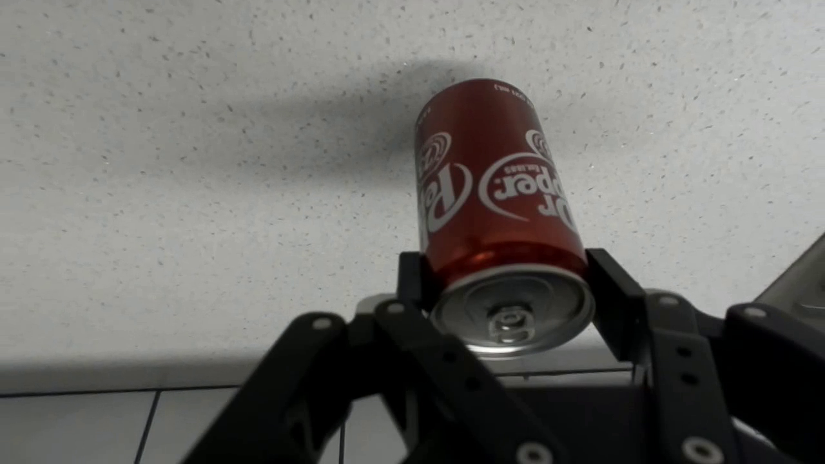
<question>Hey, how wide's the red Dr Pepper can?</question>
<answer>roughly 0.052 m</answer>
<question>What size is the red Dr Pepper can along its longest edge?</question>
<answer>Around 0.113 m, longest side.</answer>
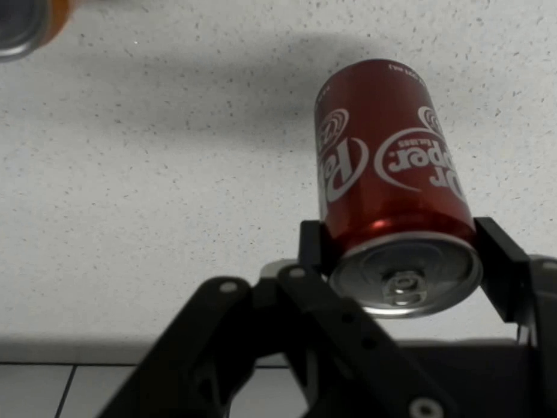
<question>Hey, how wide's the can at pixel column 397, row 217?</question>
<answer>roughly 0.052 m</answer>
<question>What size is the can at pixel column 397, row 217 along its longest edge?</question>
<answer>Around 0.112 m, longest side.</answer>
